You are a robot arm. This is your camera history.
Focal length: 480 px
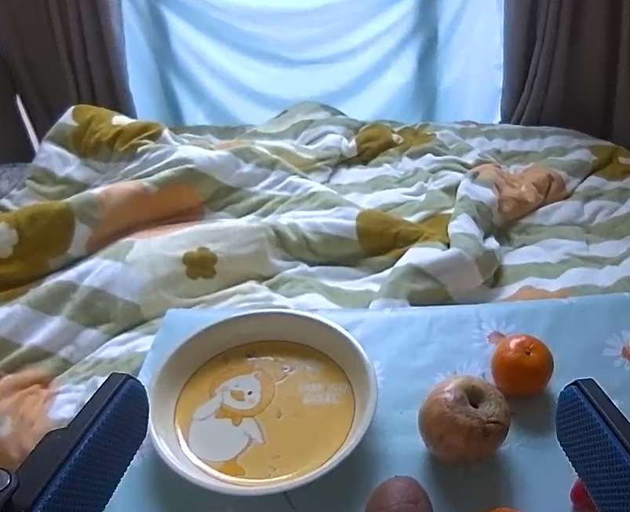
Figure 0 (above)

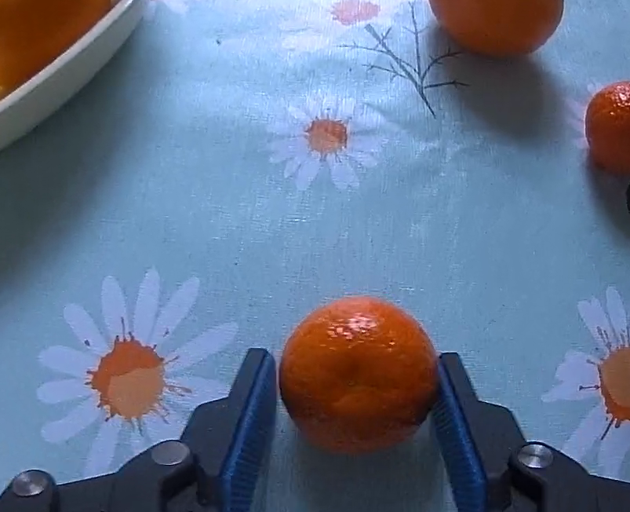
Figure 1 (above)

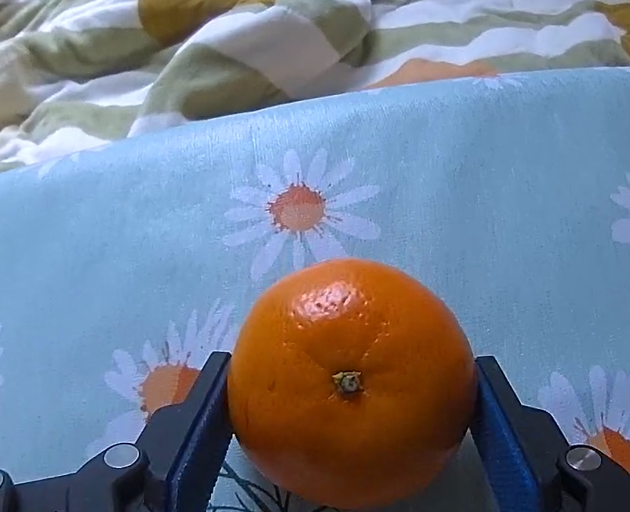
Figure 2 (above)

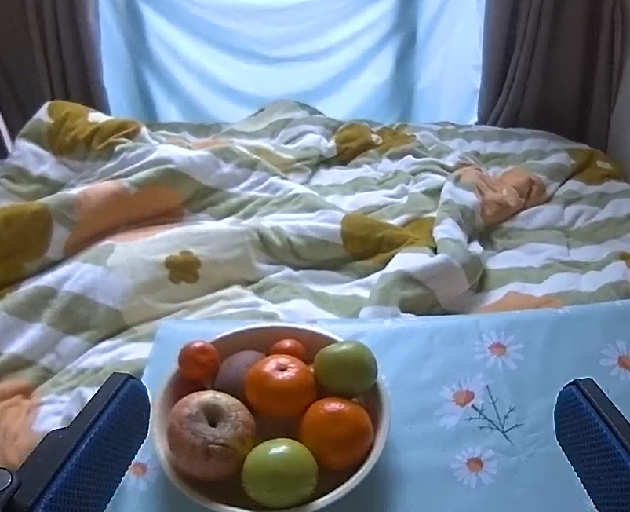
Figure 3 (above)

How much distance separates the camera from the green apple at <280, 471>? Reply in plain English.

Depth: 0.318 meters.

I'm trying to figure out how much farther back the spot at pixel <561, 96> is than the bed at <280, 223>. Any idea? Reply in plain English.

Roughly 0.479 meters.

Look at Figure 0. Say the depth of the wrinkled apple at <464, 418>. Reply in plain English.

Looks like 0.323 meters.

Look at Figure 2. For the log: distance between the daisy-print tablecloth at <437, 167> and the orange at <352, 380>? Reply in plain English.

I get 0.107 meters.

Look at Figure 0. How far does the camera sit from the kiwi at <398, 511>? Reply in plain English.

The camera is 0.294 meters from the kiwi at <398, 511>.

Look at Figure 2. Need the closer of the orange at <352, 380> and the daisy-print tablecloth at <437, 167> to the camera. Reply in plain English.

It's the orange.

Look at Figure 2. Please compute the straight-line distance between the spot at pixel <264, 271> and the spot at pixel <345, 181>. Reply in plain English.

About 0.045 meters.

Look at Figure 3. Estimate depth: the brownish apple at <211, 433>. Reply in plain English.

I'd estimate 0.332 meters.

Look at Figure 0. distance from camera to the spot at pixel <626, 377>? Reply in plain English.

Estimated at 0.390 meters.

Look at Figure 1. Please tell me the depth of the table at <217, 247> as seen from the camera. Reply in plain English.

0.146 meters from the camera.

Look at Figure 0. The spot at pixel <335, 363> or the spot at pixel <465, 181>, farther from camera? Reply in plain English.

The spot at pixel <465, 181> lies farther out.

